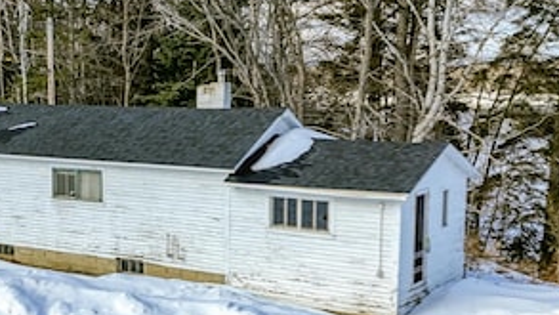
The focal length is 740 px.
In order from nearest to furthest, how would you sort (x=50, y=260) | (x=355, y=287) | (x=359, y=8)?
(x=355, y=287), (x=50, y=260), (x=359, y=8)

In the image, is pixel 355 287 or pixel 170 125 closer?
pixel 355 287

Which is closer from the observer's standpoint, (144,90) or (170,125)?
(170,125)

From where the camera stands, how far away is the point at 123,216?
599 inches

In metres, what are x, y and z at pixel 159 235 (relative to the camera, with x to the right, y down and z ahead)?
(-2.46, 1.60, 14.89)

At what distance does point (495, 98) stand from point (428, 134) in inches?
162

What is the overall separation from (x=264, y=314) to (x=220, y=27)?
48.9ft

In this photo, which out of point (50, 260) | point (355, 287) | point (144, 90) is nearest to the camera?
point (355, 287)

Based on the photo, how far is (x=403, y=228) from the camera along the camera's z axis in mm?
13038

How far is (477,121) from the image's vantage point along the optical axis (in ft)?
74.2

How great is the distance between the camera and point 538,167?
21.8 metres

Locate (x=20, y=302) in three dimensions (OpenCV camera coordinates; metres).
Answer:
(-4.27, 2.39, 11.61)

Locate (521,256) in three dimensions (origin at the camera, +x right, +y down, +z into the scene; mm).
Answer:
(6539, 2761, 21527)

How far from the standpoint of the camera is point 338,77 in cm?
2389

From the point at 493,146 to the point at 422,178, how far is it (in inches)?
381

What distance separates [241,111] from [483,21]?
874 cm

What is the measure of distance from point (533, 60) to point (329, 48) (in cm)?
587

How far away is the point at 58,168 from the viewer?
15769 millimetres

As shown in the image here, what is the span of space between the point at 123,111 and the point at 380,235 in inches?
286

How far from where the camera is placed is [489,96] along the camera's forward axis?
902 inches

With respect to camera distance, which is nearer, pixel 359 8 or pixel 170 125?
pixel 170 125

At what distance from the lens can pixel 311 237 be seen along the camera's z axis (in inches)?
532

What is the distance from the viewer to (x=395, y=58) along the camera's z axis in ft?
71.3
